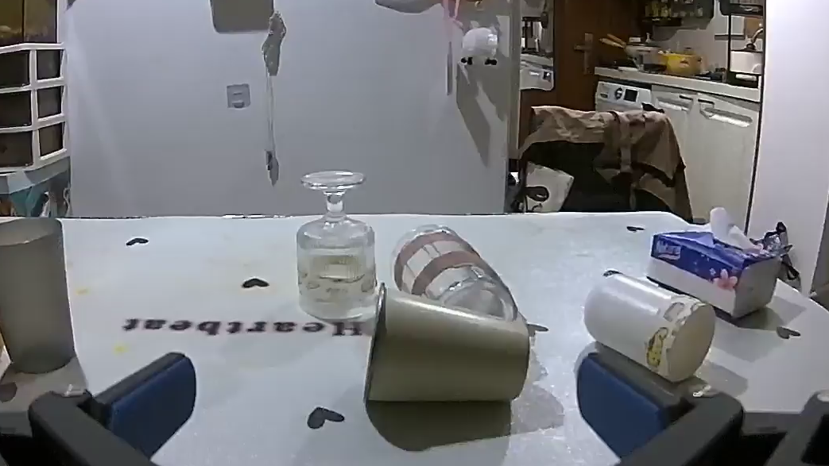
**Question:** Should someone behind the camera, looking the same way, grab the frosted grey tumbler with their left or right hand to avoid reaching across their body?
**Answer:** left

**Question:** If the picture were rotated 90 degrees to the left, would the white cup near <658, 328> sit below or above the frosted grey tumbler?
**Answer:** above

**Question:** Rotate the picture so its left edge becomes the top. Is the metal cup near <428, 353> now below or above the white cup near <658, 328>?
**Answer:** above

